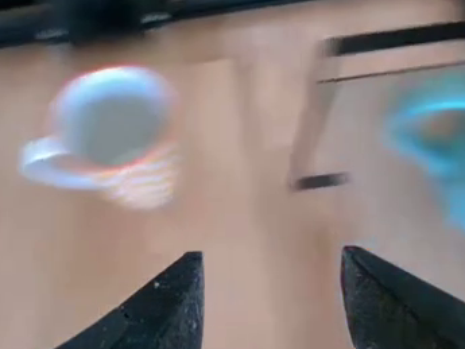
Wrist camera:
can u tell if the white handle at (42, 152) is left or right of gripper Left.
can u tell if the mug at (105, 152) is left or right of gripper Left.
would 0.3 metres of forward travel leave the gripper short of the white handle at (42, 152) No.
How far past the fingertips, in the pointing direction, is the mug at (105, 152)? 7.9 inches.
